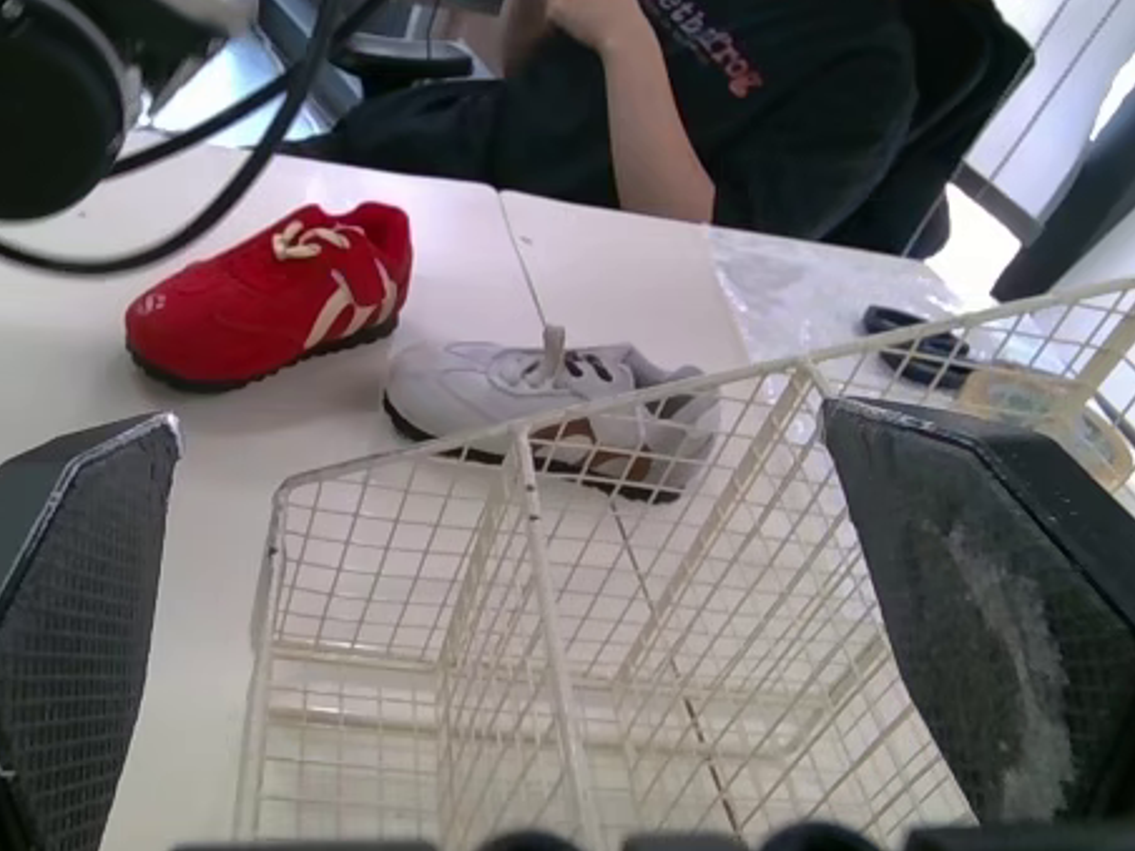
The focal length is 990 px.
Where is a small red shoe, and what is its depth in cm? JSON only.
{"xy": [317, 284], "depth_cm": 48.9}
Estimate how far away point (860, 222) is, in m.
0.977
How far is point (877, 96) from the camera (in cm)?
91.3
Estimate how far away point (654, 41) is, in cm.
93.0
